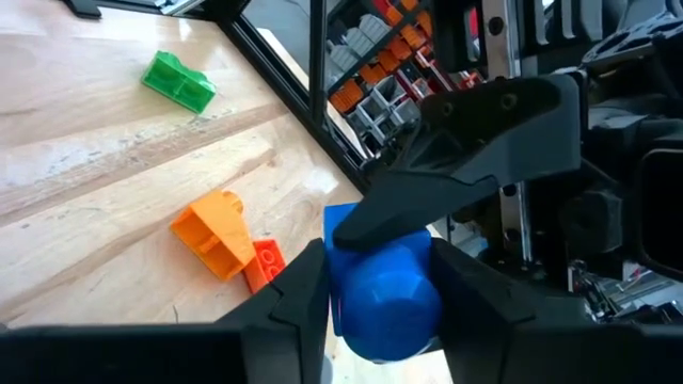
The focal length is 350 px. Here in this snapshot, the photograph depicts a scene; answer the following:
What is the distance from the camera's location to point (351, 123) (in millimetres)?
2234

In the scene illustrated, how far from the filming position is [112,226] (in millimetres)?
238

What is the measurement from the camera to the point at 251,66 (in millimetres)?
549

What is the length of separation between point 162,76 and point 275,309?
14.05 inches

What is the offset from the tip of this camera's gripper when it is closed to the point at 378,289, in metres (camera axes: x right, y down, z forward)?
(-0.002, 0.005, -0.024)

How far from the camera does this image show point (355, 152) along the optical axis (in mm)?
613

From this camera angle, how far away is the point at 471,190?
103mm

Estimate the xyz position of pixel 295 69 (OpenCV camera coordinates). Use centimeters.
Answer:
(-9.4, -24.1, 67.0)

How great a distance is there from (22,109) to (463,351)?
31.2cm

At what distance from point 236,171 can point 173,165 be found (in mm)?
74

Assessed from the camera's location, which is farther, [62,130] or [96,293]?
[62,130]

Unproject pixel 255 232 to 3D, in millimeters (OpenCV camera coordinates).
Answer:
(-87, 38, 341)

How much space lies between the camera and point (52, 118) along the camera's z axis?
9.88 inches

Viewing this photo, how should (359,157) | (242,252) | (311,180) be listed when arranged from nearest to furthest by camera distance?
1. (242,252)
2. (311,180)
3. (359,157)

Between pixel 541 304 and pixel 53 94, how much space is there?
0.34 metres

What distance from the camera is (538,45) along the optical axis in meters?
0.12

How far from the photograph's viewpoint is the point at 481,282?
2.90 inches

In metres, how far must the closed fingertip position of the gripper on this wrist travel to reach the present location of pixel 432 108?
0.07

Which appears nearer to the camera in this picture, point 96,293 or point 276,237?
point 96,293

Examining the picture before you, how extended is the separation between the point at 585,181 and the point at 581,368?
10.2 cm

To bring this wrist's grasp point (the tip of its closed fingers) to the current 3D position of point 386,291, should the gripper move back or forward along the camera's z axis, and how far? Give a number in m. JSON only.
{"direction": "back", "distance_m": 0.025}

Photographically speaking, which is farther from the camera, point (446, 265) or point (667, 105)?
point (667, 105)

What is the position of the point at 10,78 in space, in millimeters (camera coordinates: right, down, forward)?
(-238, -82, 244)

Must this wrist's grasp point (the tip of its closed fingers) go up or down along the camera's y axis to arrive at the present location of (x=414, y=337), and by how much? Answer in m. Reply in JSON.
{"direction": "down", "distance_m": 0.018}

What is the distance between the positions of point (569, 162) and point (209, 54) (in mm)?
483

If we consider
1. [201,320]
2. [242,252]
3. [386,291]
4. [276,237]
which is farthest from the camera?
[276,237]

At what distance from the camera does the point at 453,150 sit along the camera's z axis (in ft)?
0.42
